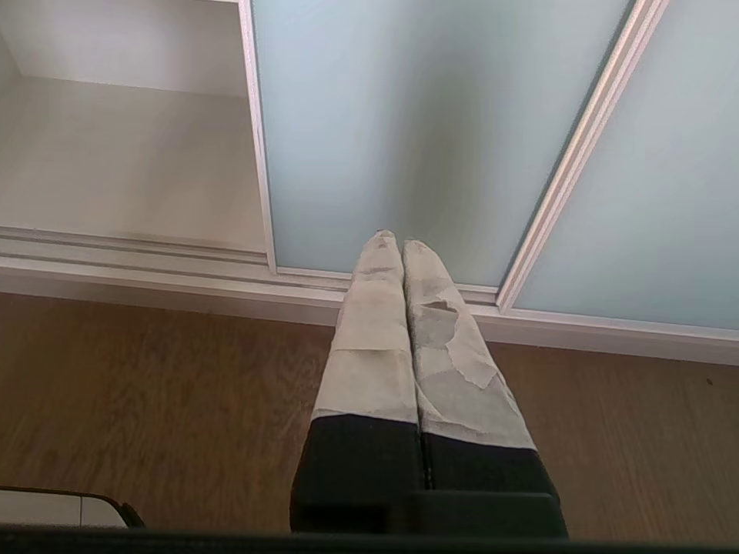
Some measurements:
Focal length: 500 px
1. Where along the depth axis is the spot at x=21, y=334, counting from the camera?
0.805 m.
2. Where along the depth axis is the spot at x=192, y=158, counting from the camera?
1.007 m.
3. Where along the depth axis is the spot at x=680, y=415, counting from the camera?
0.845 m.
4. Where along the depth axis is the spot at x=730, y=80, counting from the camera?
0.514 m.
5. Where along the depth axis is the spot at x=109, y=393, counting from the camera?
0.762 m.
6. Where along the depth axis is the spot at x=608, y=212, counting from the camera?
0.648 m.
